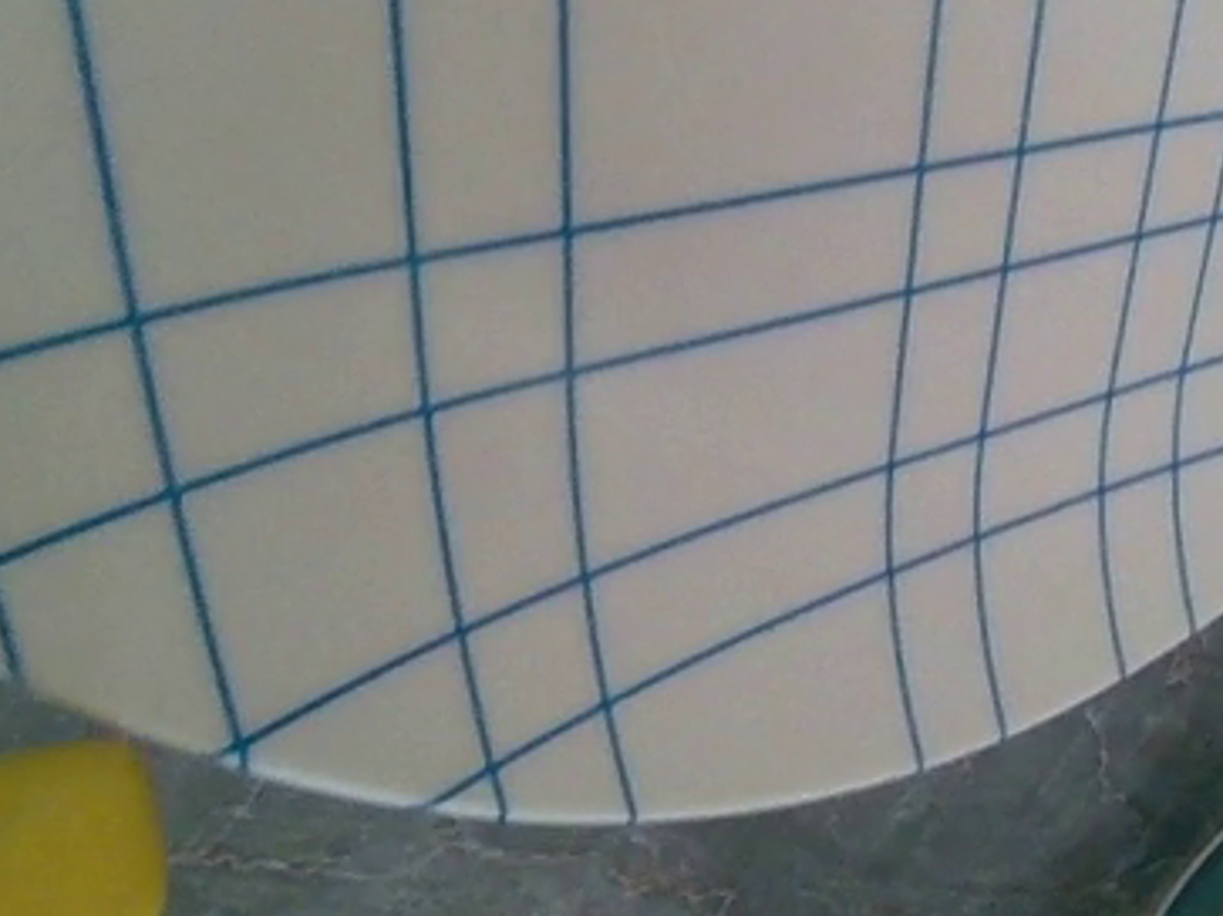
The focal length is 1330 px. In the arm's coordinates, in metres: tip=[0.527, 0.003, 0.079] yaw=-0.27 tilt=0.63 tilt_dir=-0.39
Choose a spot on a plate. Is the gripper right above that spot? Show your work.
Plate: pixel (598, 176)
Going straight down, the gripper lands at: (563, 571)
Offset right in the image ≈ 0.009 m
Offset up in the image ≈ 0.035 m
Image right, in the arm's axes = (cos(yaw), sin(yaw)) = (cos(-0.27), sin(-0.27)) = (0.964, -0.267)
Image up, in the arm's axes = (-sin(yaw), cos(yaw)) = (0.267, 0.964)
Move = offset right × image right + offset up × image up = 0.009 × (0.964, -0.267) + 0.035 × (0.267, 0.964) = (0.018, 0.031) m
New position = tip + move = (0.527, 0.003) + (0.018, 0.031) = (0.545, 0.034) m
Distance to move = √(0.018² + 0.031²) = 0.036 m
Lined up (within 0.02 m)? 0.036 ≥ 0.02, so no
